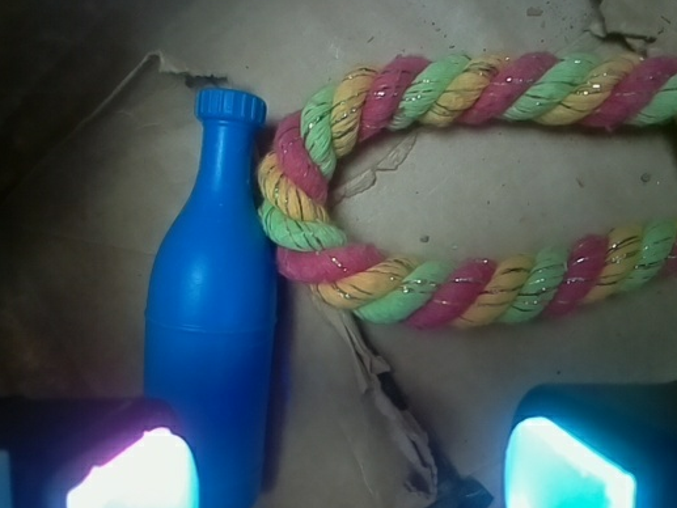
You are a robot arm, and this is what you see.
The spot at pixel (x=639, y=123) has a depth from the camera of 11 cm.
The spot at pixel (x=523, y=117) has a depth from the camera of 11 cm.
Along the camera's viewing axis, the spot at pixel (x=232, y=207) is 12 cm out.
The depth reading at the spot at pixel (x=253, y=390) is 12 cm.
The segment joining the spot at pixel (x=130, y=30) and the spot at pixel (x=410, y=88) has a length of 9 cm.
